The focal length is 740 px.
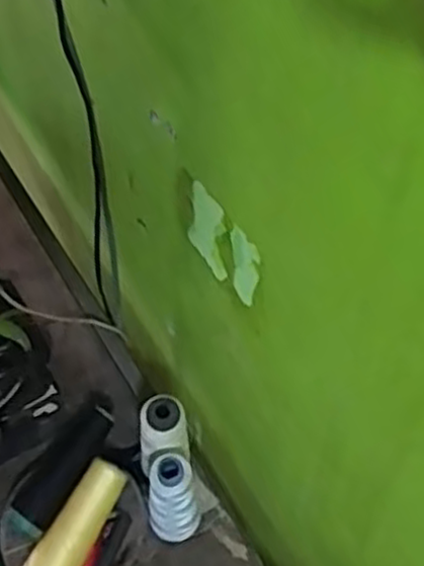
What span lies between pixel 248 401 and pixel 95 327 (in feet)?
0.69

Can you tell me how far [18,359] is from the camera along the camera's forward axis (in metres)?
0.65

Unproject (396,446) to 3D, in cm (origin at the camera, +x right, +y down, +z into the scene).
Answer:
(11.2, 9.7, 46.1)

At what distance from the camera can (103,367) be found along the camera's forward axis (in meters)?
0.80

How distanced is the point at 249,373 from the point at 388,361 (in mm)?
224

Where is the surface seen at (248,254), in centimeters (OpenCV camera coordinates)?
(2.6, -2.1, 52.8)

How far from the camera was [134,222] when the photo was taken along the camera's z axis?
28.98 inches

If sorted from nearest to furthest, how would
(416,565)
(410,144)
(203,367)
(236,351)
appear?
(410,144) < (416,565) < (236,351) < (203,367)

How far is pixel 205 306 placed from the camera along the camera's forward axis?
2.216 ft

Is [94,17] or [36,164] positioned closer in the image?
[94,17]

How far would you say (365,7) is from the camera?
28.9cm

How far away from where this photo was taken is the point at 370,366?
0.46m

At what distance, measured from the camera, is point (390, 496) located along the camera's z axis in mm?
492

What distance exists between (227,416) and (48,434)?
0.590 ft

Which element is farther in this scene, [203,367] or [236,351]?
[203,367]

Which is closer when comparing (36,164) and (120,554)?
(120,554)

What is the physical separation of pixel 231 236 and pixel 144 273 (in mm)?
263

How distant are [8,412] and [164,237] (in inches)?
9.76

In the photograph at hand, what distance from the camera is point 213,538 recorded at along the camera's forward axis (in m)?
0.73

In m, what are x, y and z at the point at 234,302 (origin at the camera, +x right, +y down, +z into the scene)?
(0.018, 0.014, 0.607)

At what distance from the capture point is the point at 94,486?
2.202 ft

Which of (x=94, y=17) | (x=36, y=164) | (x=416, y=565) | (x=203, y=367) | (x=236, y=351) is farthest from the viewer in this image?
(x=36, y=164)

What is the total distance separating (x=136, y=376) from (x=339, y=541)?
0.991 feet
